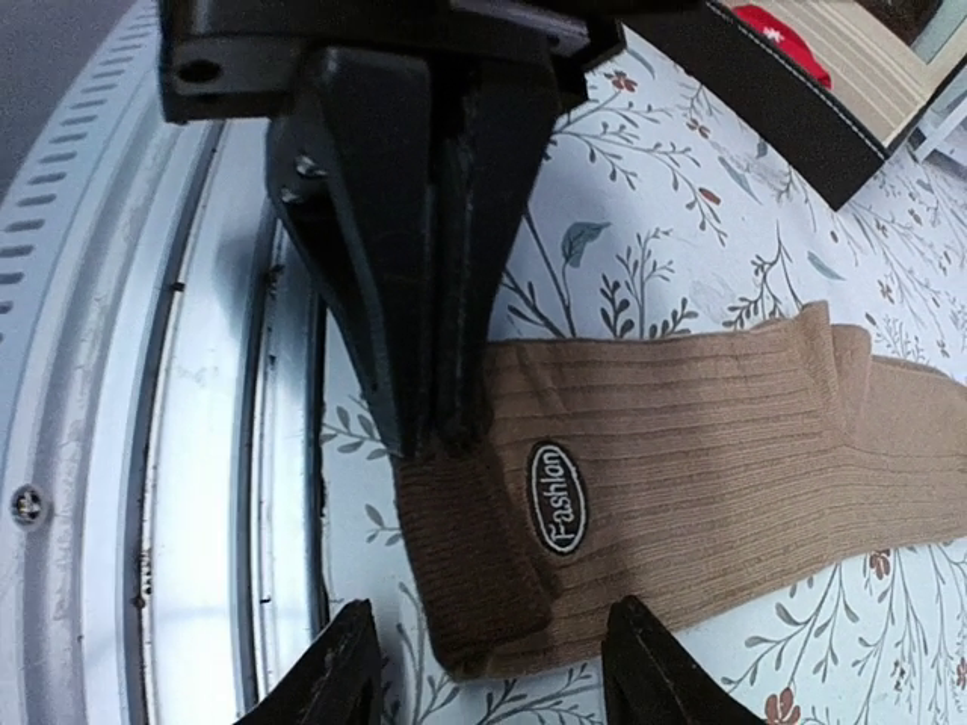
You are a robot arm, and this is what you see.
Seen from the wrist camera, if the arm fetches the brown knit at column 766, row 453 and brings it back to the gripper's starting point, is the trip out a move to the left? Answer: no
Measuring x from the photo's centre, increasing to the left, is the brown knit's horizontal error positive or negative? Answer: negative
